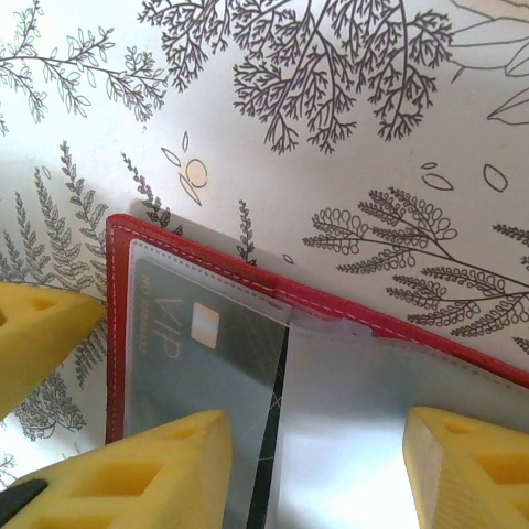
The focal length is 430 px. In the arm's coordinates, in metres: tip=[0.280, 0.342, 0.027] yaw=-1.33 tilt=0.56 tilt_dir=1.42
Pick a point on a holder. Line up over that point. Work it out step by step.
Holder: pixel (204, 339)
Spot straight below the gripper: (336, 411)
Gap right in the image: about -0.040 m
Gap up in the image: about 0.010 m
Image right, in the arm's axes = (cos(yaw), sin(yaw)) = (cos(-1.33), sin(-1.33)) = (0.238, -0.971)
Image up, in the arm's axes = (-sin(yaw), cos(yaw)) = (0.971, 0.238)
Move = gap right * image right + gap up * image up = -0.040 * (0.238, -0.971) + 0.010 * (0.971, 0.238) = (0.000, 0.041) m
New position = tip + move = (0.280, 0.342) + (0.000, 0.041) = (0.280, 0.383) m
Length of the move = sqrt(0.000^2 + 0.041^2) = 0.041 m
Already lined up (within 0.02 m)? 0.041 >= 0.02, so no
